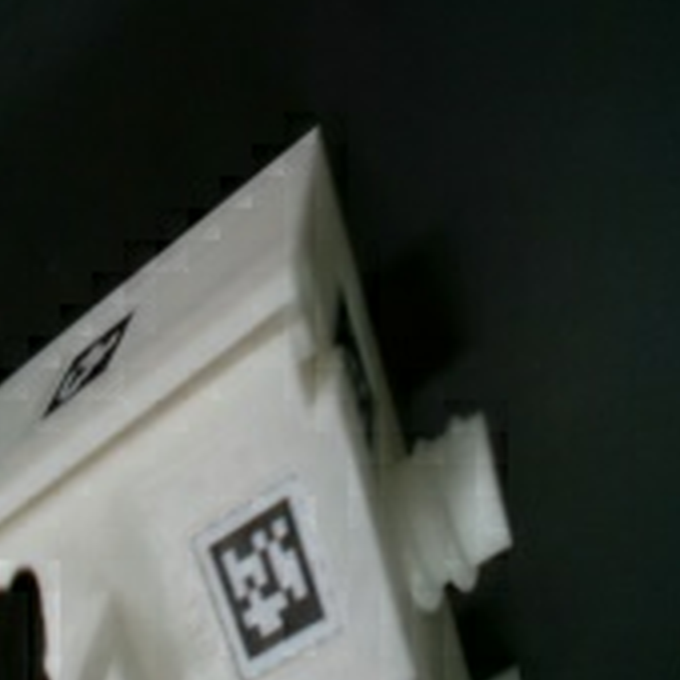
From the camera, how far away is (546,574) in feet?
0.67

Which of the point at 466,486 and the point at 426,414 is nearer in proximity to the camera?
the point at 466,486

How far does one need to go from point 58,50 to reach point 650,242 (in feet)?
0.54

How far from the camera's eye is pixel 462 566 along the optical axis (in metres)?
0.16

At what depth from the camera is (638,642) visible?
0.682 feet

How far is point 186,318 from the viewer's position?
14.0 cm

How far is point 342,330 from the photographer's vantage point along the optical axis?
153 mm

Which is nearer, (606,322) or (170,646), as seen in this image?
(170,646)

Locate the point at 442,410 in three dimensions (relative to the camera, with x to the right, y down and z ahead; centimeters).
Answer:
(3.1, 1.2, 19.1)

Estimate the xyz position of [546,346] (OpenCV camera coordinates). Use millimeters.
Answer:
(59, 1, 185)

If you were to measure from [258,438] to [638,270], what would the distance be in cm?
11.2

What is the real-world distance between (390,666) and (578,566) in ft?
0.28

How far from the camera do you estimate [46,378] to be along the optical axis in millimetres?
175

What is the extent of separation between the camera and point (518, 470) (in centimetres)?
19.5

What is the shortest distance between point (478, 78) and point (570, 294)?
0.04 metres

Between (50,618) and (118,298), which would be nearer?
(50,618)

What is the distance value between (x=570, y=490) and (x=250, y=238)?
110 millimetres

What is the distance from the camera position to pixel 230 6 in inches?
6.53

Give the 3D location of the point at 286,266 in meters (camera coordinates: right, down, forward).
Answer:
(-0.011, -0.008, 0.126)

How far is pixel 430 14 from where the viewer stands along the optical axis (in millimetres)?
164

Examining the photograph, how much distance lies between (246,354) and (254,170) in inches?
2.26
